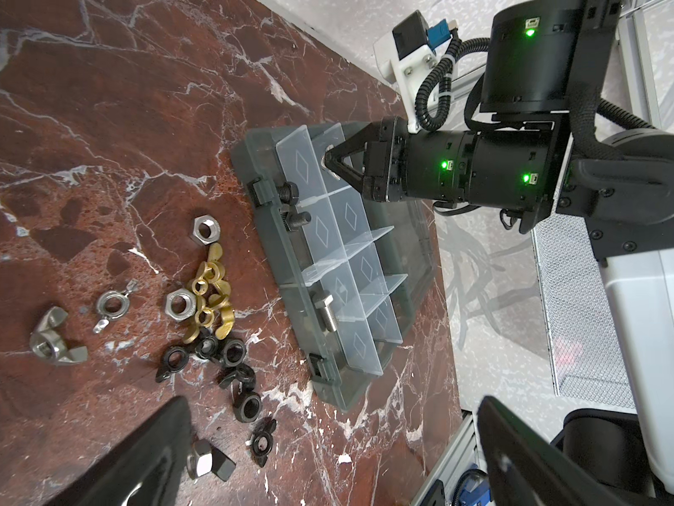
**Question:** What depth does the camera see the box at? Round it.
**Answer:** 30 cm

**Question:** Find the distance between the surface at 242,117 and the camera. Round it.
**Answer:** 31 cm

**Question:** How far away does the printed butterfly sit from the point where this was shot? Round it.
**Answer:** I can't see the printed butterfly here.

